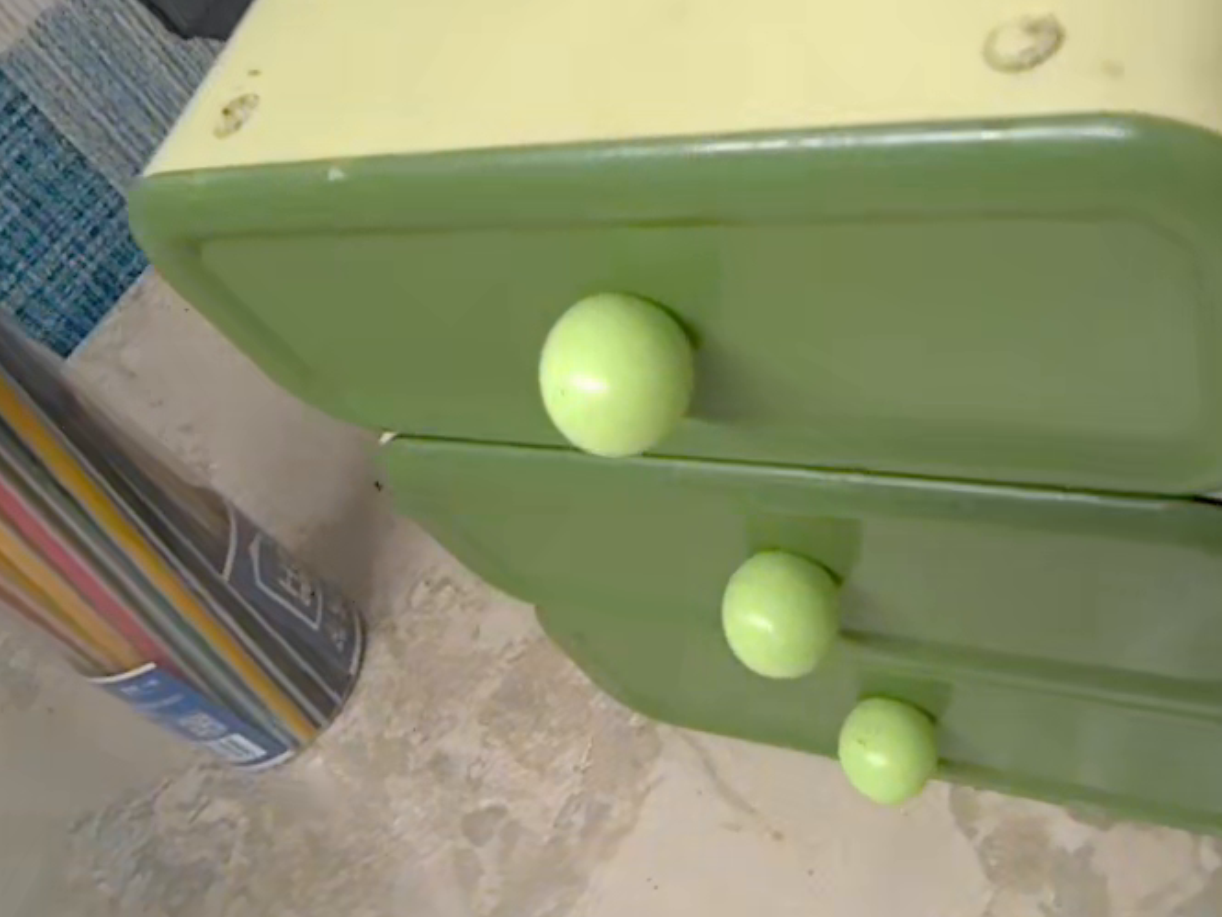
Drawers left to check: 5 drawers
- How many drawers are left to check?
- There are 5 drawers left to check.
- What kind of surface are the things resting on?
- They are on a beige, mottled surface that looks like stone or tile.
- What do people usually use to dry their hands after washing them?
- A towel
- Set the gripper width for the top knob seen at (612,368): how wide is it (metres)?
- 0.023 metres
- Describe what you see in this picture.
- A small cream and green chest of drawers with round light green knobs stands near a clear container of colorful sticks, with a woven blue and grey fabric in the corner.
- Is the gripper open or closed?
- No gripper is visible
